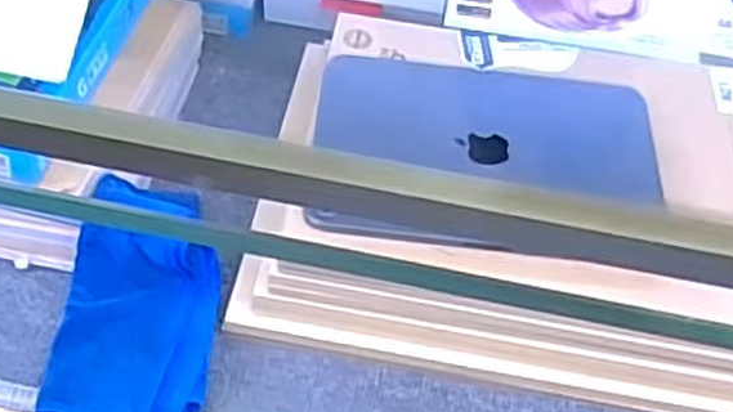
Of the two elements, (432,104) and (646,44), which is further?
(646,44)

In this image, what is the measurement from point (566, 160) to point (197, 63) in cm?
27.7

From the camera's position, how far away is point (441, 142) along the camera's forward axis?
522mm

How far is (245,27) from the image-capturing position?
2.261ft

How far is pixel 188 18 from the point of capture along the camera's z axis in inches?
24.06

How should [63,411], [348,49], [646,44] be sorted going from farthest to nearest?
[646,44] > [348,49] > [63,411]

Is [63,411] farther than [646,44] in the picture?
No

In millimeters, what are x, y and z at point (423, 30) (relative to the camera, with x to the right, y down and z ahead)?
(37, -114, 592)

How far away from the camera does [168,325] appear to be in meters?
0.494

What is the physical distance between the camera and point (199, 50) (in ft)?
2.138

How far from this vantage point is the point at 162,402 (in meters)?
0.473

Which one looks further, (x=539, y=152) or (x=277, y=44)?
(x=277, y=44)

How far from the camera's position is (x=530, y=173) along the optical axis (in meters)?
0.513

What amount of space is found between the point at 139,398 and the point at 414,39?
277mm

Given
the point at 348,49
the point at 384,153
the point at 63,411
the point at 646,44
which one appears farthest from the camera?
the point at 646,44

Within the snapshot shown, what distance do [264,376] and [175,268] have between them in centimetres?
8.0

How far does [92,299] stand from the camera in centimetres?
50.8

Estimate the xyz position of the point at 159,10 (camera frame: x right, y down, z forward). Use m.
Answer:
(-0.149, -0.140, 0.648)

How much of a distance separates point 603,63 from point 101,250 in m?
0.324

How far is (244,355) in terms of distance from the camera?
0.523 metres

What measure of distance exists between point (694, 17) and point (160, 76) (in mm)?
380

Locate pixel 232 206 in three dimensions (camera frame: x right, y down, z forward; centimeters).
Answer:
(-8.4, 0.0, 57.2)

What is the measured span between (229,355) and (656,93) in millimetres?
298
